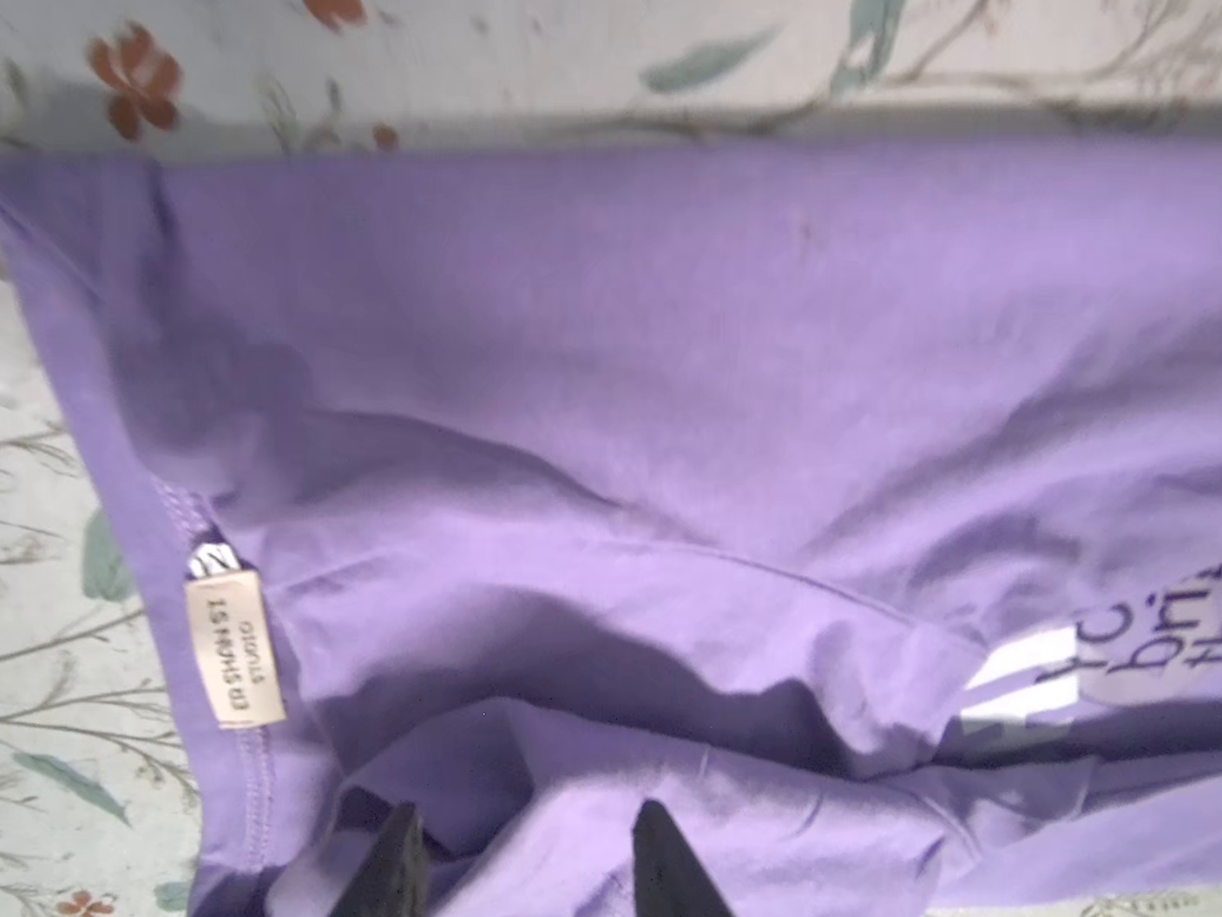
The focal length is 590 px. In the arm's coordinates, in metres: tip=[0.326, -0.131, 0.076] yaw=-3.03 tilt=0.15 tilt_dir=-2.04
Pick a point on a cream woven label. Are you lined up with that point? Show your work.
Cream woven label: at (226, 603)
Where the gripper would land: (501, 643)
Gap right in the image ≈ -0.065 m
Gap up in the image ≈ 0.012 m
Image right, in the arm's axes = (cos(yaw), sin(yaw)) = (cos(-3.03), sin(-3.03)) = (-0.994, -0.111)
Image up, in the arm's axes = (-sin(yaw), cos(yaw)) = (0.111, -0.994)
Move = gap right · image right + gap up · image up = -0.065 · (-0.994, -0.111) + 0.012 · (0.111, -0.994) = (0.066, -0.005) m
Target = tip + move = (0.326, -0.131) + (0.066, -0.005) = (0.392, -0.136) m
Distance to move = √(0.066² + (-0.005)²) = 0.066 m
Lined up (within 0.02 m)? 0.066 ≥ 0.02, so no
